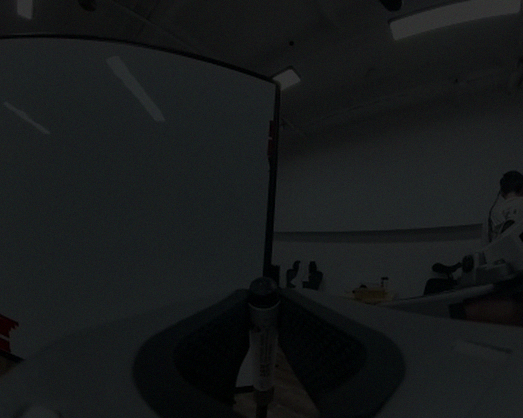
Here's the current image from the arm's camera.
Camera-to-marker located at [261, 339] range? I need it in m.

Around 0.11 meters.

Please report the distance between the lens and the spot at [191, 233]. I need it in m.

Around 0.44 meters.

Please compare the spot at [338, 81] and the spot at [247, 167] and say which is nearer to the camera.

The spot at [247, 167].

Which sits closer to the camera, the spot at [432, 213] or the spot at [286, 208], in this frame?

The spot at [432, 213].

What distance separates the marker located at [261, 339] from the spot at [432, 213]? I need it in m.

Around 2.74 meters.

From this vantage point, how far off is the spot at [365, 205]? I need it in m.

Around 2.56 meters.

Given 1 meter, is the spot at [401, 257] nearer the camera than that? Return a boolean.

False

